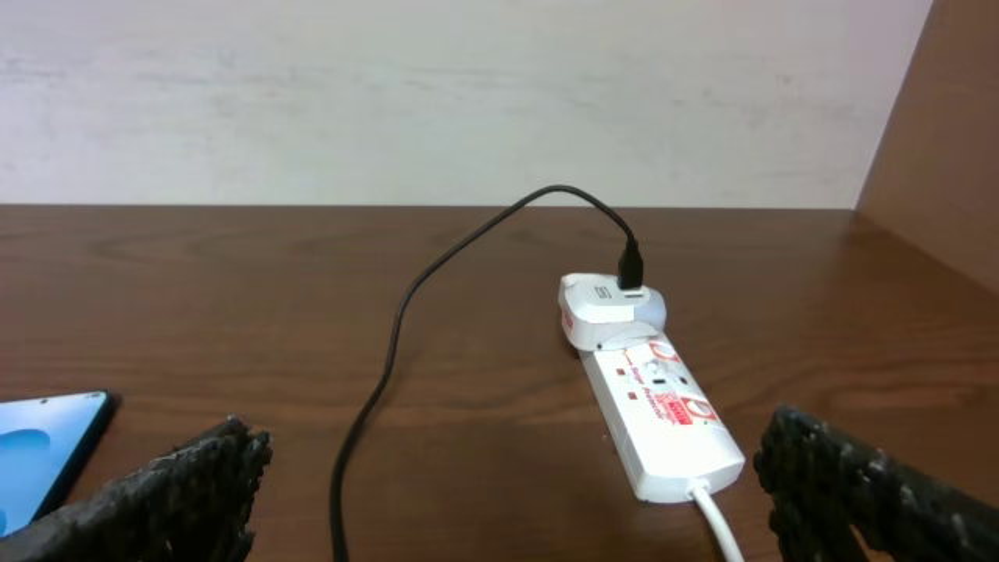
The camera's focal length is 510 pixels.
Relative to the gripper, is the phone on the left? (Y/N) Y
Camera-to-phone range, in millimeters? 296 mm
